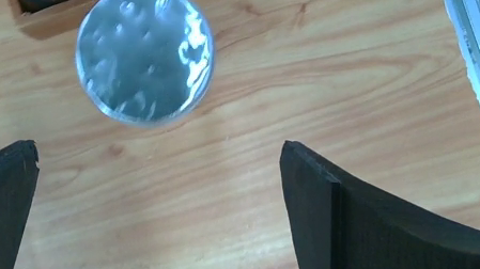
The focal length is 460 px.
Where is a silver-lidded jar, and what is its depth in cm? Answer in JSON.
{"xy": [146, 40], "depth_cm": 18.4}
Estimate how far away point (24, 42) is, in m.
0.34
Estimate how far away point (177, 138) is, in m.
0.33
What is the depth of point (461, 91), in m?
0.33
